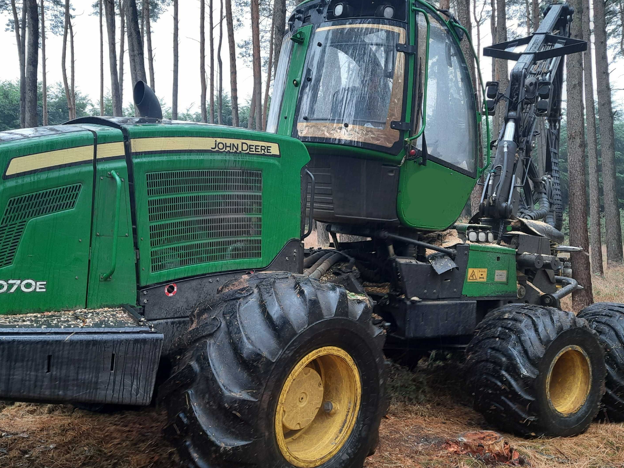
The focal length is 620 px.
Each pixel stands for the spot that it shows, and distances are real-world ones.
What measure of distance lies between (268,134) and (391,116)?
1211 mm

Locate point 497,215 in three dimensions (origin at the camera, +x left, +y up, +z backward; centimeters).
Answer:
(-172, 17, -584)

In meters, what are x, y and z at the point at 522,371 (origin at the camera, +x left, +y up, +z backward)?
(-1.48, -0.97, -4.44)

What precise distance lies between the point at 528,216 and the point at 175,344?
4.34 m

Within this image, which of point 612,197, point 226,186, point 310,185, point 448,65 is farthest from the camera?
point 612,197

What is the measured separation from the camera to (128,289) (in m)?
3.09

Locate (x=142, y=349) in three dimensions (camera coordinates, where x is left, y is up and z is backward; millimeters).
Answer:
(791, -539, -2853)

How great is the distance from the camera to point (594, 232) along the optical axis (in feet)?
50.8

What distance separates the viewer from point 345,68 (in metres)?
4.78

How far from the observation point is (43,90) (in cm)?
2822

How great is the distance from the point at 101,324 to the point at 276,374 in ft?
2.79

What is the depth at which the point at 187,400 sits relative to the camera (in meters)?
2.83

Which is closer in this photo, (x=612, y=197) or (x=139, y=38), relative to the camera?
(x=139, y=38)

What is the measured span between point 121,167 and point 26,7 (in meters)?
24.3

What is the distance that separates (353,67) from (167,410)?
9.76 feet

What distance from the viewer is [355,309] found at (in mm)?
3362

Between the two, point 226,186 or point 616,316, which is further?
point 616,316

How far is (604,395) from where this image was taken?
5207 mm

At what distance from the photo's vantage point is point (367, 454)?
337 centimetres

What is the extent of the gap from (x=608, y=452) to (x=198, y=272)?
3057 mm

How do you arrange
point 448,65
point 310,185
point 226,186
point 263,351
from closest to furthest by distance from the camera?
point 263,351 → point 226,186 → point 310,185 → point 448,65

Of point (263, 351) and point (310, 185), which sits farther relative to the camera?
point (310, 185)

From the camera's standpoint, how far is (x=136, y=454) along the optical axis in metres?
3.67
